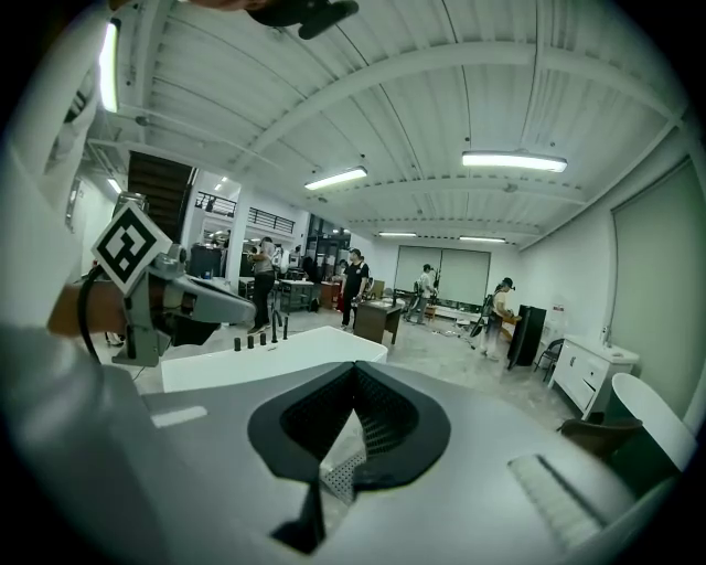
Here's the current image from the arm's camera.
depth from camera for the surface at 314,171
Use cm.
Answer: 258.6 cm
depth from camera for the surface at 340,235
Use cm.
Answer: 492.6 cm
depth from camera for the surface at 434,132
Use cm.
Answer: 139.6 cm
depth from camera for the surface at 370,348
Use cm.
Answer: 134.4 cm
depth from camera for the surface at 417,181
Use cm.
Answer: 242.2 cm
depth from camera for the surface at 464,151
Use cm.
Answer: 126.8 cm
